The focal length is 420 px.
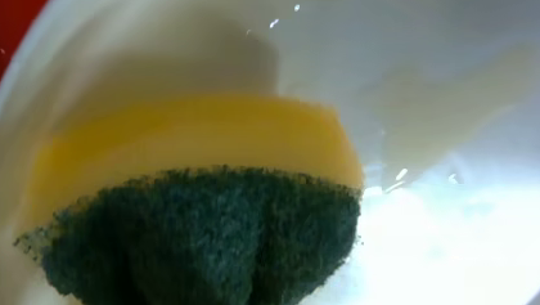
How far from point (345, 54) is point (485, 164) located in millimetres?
53

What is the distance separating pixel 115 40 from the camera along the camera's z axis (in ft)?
0.242

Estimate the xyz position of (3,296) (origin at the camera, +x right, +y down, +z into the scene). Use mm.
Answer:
(-57, 31, 82)

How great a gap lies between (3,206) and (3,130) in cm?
1.7

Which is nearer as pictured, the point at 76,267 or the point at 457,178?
the point at 76,267

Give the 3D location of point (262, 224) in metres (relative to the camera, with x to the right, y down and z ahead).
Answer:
(-0.001, 0.012, 0.072)

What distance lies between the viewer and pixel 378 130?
10.1 cm

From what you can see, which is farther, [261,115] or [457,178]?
[457,178]

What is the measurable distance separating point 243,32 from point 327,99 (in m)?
0.024

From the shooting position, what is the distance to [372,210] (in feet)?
0.364

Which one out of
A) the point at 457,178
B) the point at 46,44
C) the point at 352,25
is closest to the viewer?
the point at 46,44

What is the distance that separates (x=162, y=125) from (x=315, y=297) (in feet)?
0.232

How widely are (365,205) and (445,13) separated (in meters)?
0.047

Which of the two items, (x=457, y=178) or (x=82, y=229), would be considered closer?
(x=82, y=229)

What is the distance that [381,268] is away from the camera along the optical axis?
0.399 feet

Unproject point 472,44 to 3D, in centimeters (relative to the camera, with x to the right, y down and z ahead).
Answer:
(4.4, -2.4, 9.8)

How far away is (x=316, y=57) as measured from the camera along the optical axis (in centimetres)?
8.9

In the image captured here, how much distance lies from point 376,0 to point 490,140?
0.166 ft

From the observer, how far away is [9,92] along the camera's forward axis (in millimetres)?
67

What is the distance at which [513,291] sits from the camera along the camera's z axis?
14.4 cm

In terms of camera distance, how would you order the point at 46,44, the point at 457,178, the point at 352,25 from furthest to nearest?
the point at 457,178 → the point at 352,25 → the point at 46,44

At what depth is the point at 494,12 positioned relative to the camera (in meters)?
0.096

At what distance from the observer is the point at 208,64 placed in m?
0.082
